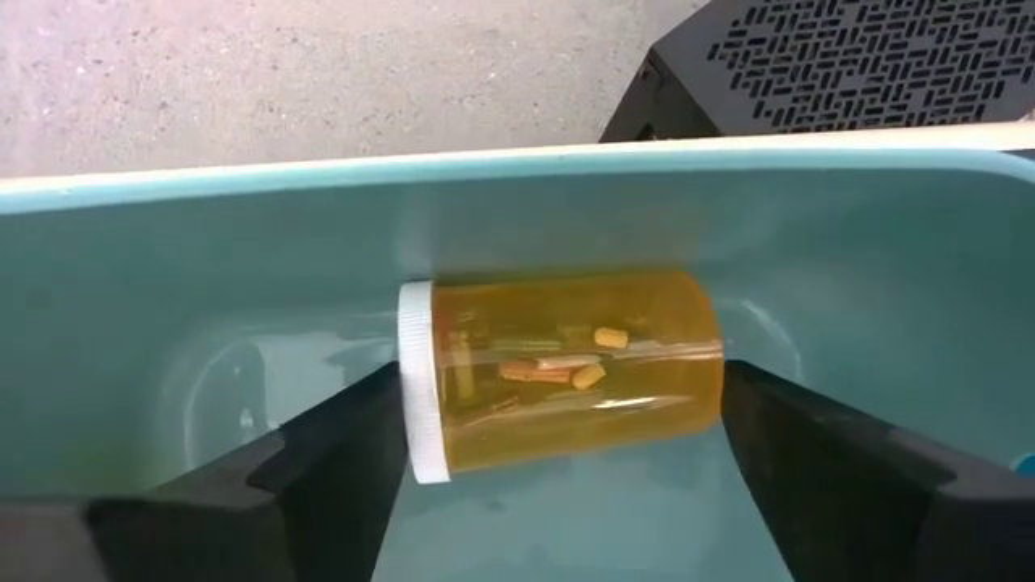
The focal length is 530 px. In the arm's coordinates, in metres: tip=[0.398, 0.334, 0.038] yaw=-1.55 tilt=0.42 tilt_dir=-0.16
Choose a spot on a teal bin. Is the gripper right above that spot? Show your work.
Teal bin: pixel (484, 178)
Where the gripper would land: (569, 387)
Offset right in the picture ≈ -0.018 m
Offset up in the picture ≈ 0.031 m
Picture right, in the arm's axes = (cos(yaw), sin(yaw)) = (cos(-1.55), sin(-1.55)) = (0.021, -1.000)
Picture up, in the arm's axes = (-sin(yaw), cos(yaw)) = (1.000, 0.021)
Move = offset right × picture right + offset up × picture up = -0.018 × (0.021, -1.000) + 0.031 × (1.000, 0.021) = (0.031, 0.019) m
New position = tip + move = (0.398, 0.334) + (0.031, 0.019) = (0.429, 0.353) m
Length of the move = √(0.031² + 0.019²) = 0.036 m
Lined up (within 0.02 m)? 0.036 ≥ 0.02, so no
